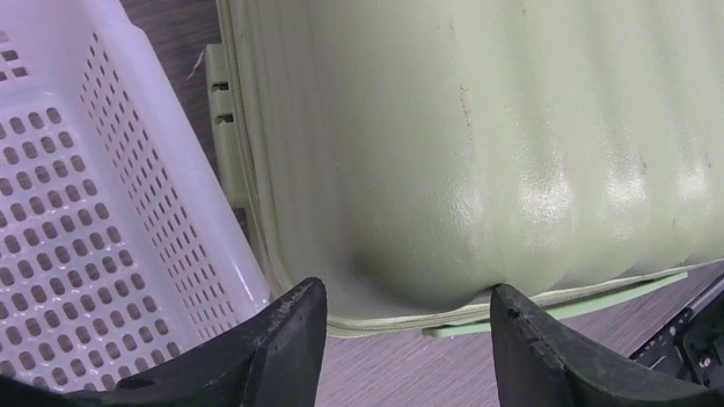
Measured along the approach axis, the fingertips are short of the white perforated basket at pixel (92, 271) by 8.9 centimeters.
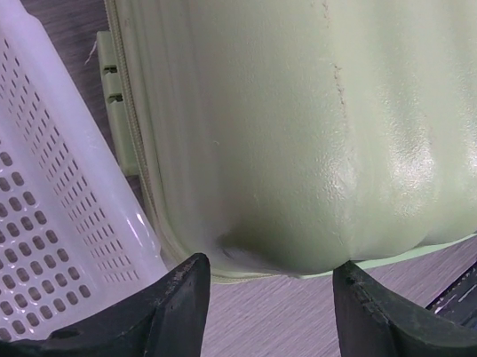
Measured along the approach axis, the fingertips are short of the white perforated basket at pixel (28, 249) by 7.6 centimeters.
